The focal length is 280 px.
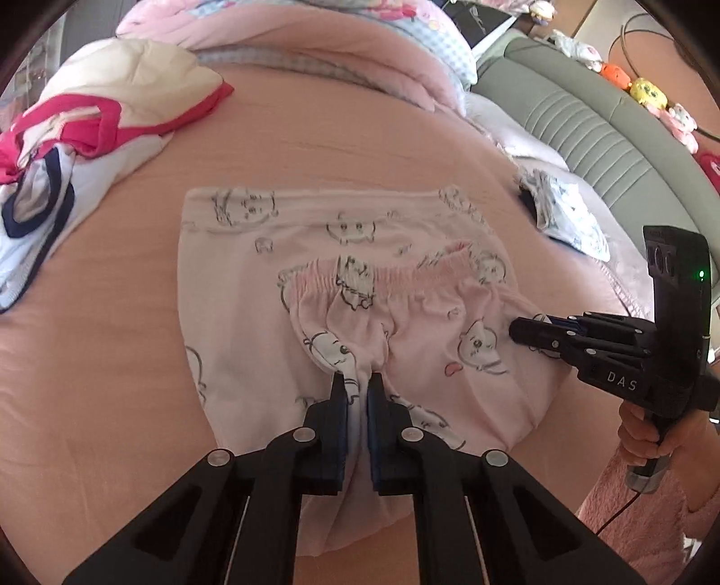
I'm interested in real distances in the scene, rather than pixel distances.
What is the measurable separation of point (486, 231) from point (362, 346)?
20.7 cm

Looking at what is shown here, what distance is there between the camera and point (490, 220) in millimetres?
314

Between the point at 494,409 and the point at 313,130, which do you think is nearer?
the point at 494,409

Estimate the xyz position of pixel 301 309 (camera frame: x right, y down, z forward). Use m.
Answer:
(-0.028, 0.001, 0.140)

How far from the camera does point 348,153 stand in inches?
11.24

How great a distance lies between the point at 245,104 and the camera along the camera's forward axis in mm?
302

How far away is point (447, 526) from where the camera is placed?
0.04 meters

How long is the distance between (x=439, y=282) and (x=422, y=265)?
16 millimetres

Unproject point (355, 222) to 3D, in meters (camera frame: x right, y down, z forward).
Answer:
(0.000, -0.065, 0.203)

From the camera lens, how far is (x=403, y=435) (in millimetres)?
76

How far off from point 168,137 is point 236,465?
1.052ft

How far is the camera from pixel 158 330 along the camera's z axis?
0.397 ft

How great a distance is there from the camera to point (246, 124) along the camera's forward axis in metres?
0.27

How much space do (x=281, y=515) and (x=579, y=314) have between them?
1.309ft

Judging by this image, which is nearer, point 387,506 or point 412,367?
point 387,506

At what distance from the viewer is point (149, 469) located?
0.277 ft

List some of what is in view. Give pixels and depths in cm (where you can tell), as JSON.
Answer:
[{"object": "rolled quilt", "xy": [314, 40]}, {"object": "pink bed sheet", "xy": [314, 149], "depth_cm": 26.9}, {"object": "pink printed trousers", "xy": [269, 279], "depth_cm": 15.0}]

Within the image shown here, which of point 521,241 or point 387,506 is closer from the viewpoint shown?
point 387,506
